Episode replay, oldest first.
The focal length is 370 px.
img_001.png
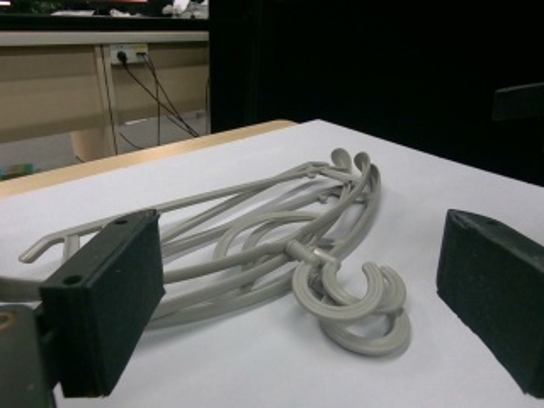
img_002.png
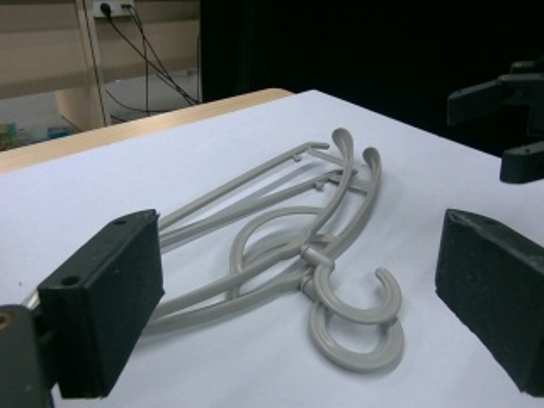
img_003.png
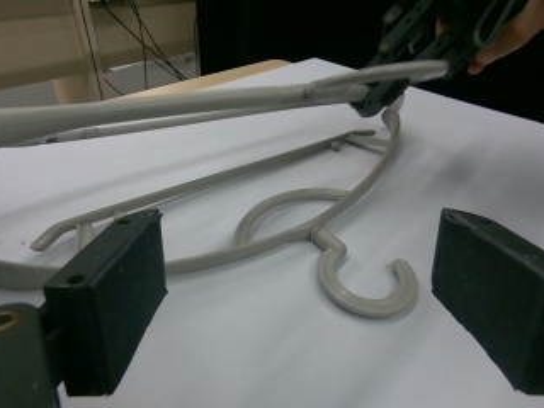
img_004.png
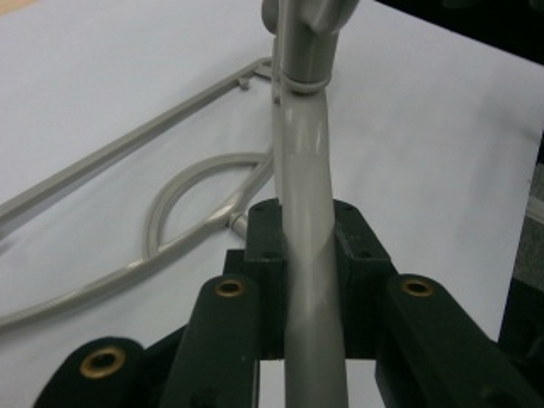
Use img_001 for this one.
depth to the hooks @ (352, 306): 25.6cm
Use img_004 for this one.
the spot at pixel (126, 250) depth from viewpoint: 23.6cm
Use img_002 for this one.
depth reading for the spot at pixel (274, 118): 56.7cm
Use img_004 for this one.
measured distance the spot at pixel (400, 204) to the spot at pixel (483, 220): 7.0cm
